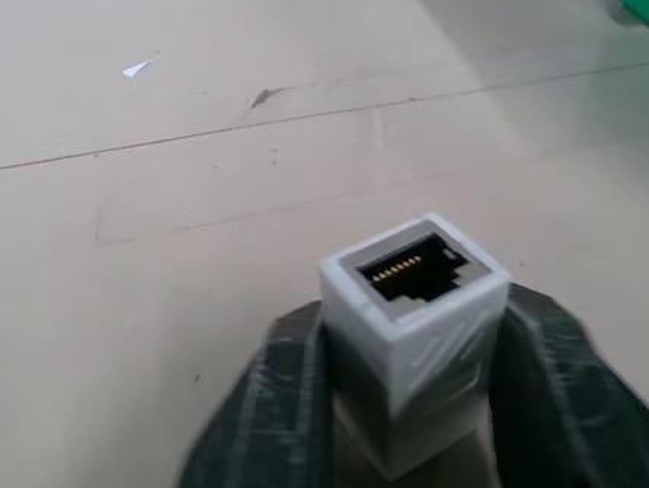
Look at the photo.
The white coupler nearer to the lens than the point at (524, 201)? Return a boolean.

true

